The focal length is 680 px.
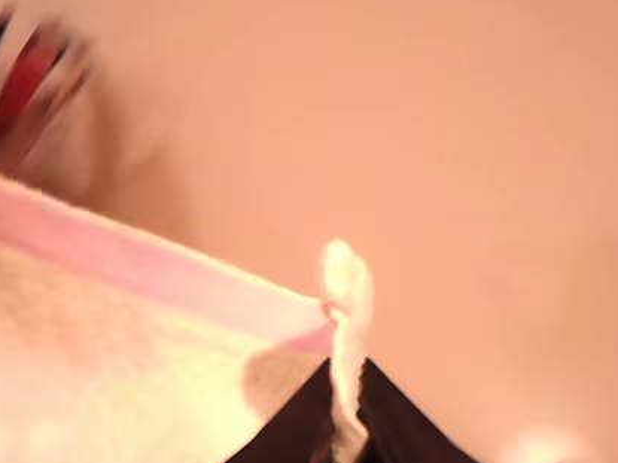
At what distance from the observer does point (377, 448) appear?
0.321 feet

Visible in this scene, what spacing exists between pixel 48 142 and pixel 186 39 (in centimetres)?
22.6

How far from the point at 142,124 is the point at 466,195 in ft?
1.09

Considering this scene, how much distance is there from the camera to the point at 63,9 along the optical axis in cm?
67.6

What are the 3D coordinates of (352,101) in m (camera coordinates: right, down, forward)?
(0.034, -0.102, 0.531)

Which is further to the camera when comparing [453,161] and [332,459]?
[453,161]

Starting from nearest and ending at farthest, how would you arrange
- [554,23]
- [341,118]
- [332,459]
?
[332,459], [554,23], [341,118]

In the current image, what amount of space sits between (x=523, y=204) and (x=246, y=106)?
252mm

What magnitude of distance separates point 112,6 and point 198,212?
0.21 meters

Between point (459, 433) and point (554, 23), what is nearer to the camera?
point (554, 23)

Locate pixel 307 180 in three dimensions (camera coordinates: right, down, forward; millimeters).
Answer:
(-1, -43, 576)

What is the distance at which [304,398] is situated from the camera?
0.365 feet

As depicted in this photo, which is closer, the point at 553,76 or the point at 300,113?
the point at 553,76

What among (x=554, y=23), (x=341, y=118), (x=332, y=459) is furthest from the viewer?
(x=341, y=118)

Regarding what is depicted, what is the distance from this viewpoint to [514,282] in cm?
49.7

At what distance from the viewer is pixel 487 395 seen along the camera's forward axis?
1.759 feet

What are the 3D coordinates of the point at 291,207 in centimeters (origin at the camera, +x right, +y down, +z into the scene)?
(-1.6, -2.1, 59.3)

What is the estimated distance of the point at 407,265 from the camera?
54.4 cm

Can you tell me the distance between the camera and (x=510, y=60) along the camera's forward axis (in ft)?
1.49

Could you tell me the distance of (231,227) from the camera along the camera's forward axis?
0.64 meters

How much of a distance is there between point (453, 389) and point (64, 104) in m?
0.47

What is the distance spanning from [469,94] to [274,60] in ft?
0.56

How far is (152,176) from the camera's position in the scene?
677mm
